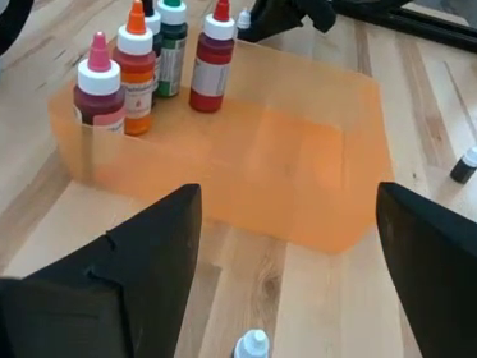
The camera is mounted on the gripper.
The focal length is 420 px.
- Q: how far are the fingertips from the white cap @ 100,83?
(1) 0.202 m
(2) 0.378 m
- 1
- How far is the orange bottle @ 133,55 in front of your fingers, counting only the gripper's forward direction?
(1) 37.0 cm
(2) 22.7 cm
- 2
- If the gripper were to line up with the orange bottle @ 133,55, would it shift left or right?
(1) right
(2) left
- 2
